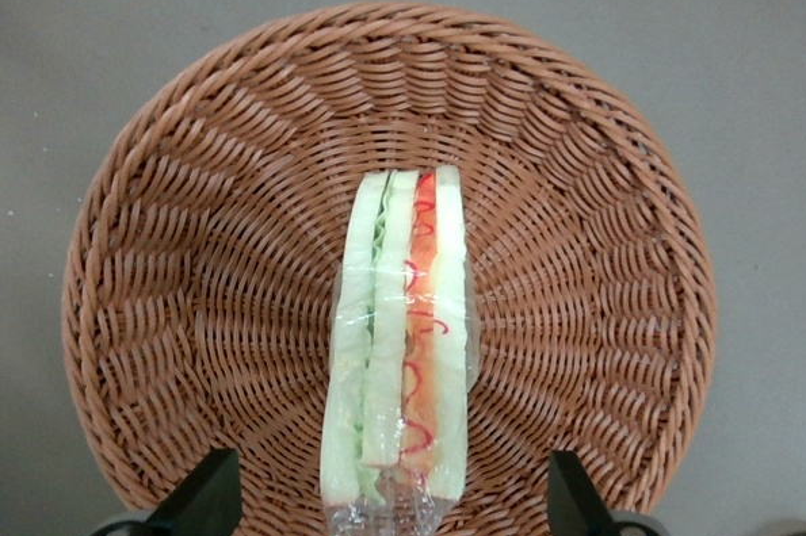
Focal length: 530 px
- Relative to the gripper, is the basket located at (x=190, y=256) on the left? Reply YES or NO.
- YES
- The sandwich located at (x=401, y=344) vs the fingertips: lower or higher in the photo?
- higher
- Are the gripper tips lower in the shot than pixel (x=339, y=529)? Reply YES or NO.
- NO
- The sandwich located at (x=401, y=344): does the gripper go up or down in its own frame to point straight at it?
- up
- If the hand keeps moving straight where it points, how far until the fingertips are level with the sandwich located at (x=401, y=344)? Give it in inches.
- 1.3 inches
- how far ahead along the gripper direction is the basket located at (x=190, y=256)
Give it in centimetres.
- 11.6 centimetres
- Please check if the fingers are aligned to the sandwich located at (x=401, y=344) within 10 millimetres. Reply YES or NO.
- NO
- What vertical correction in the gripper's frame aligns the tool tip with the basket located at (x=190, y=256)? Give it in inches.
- up 2.0 inches
